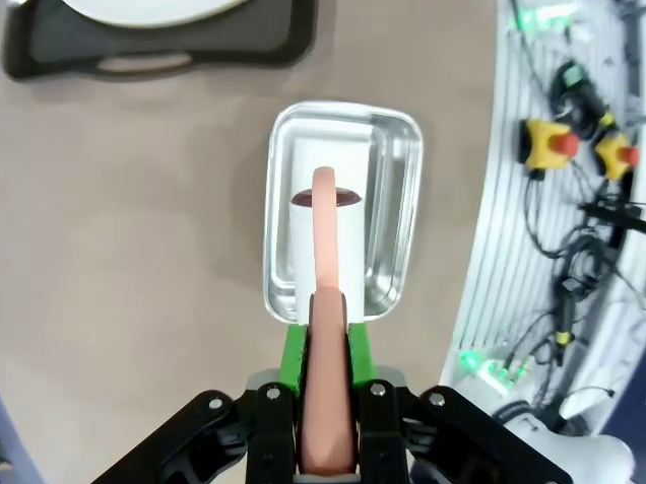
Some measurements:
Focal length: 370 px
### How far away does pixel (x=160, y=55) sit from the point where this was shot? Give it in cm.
26.9

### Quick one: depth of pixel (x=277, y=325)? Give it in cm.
36.9

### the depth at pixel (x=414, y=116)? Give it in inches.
13.5

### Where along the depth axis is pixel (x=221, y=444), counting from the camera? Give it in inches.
3.7

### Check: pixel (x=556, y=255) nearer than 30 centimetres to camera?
No.

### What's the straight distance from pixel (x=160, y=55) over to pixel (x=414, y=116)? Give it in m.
0.244

